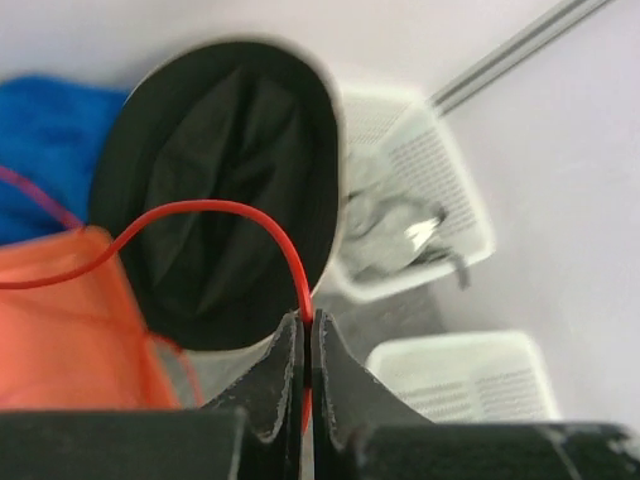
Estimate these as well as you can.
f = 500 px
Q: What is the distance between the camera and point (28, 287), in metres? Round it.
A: around 0.40 m
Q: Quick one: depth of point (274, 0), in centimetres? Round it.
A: around 47 cm
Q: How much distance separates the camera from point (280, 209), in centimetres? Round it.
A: around 44 cm
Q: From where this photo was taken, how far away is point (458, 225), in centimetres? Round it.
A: around 75 cm
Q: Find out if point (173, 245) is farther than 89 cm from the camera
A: no
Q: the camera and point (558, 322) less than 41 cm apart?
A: no
